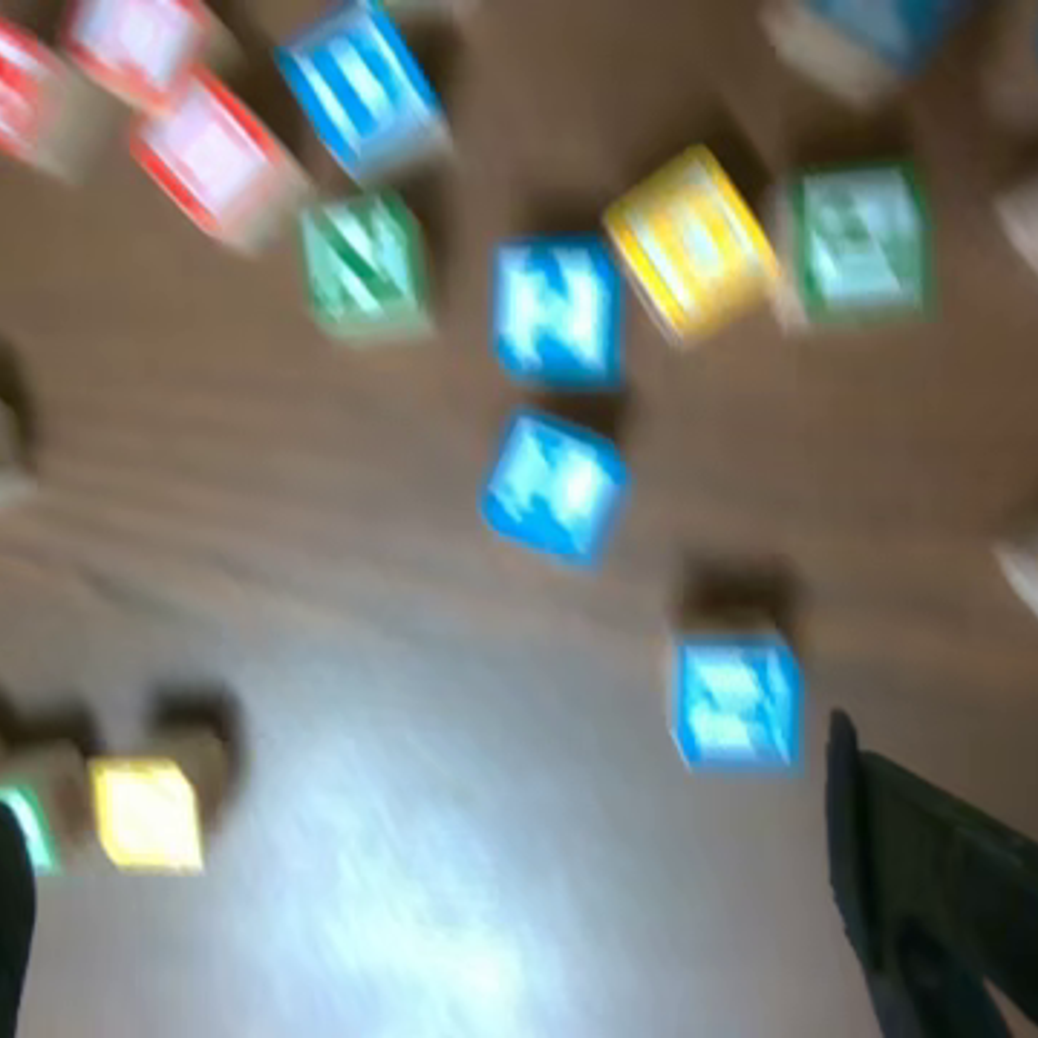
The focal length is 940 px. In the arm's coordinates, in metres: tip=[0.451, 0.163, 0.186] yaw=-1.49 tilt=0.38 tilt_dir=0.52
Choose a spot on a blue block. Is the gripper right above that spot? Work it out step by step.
Blue block: pixel (344, 61)
Spot straight below the gripper: (507, 579)
Offset right in the image ~ -0.042 m
Offset up in the image ~ 0.140 m
Image right, in the arm's axes = (cos(yaw), sin(yaw)) = (cos(-1.49), sin(-1.49)) = (0.081, -0.997)
Image up, in the arm's axes = (-sin(yaw), cos(yaw)) = (0.997, 0.081)
Move = offset right * image right + offset up * image up = -0.042 * (0.081, -0.997) + 0.140 * (0.997, 0.081) = (0.136, 0.053) m
Goal = tip + move = (0.451, 0.163) + (0.136, 0.053) = (0.587, 0.216) m
Length of the move = sqrt(0.136**2 + 0.053**2) = 0.146 m
Lined up (within 0.02 m)? 0.146 >= 0.02, so no
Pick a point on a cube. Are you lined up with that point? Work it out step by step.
Cube: pixel (557, 275)
Spot straight below the gripper: (507, 579)
Offset right in the image ~ 0.014 m
Offset up in the image ~ 0.084 m
Image right, in the arm's axes = (cos(yaw), sin(yaw)) = (cos(-1.49), sin(-1.49)) = (0.081, -0.997)
Image up, in the arm's axes = (-sin(yaw), cos(yaw)) = (0.997, 0.081)
Move = offset right * image right + offset up * image up = 0.014 * (0.081, -0.997) + 0.084 * (0.997, 0.081) = (0.085, -0.007) m
Goal = tip + move = (0.451, 0.163) + (0.085, -0.007) = (0.536, 0.156) m
Length of the move = sqrt(0.085**2 + (-0.007)**2) = 0.085 m
Lined up (within 0.02 m)? 0.085 >= 0.02, so no
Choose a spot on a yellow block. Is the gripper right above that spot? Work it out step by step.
Yellow block: pixel (684, 232)
Spot straight below the gripper: (507, 579)
Offset right in the image ~ 0.045 m
Offset up in the image ~ 0.095 m
Image right, in the arm's axes = (cos(yaw), sin(yaw)) = (cos(-1.49), sin(-1.49)) = (0.081, -0.997)
Image up, in the arm's axes = (-sin(yaw), cos(yaw)) = (0.997, 0.081)
Move = offset right * image right + offset up * image up = 0.045 * (0.081, -0.997) + 0.095 * (0.997, 0.081) = (0.098, -0.037) m
Goal = tip + move = (0.451, 0.163) + (0.098, -0.037) = (0.549, 0.126) m
Length of the move = sqrt(0.098**2 + (-0.037)**2) = 0.105 m
Lined up (within 0.02 m)? 0.105 >= 0.02, so no
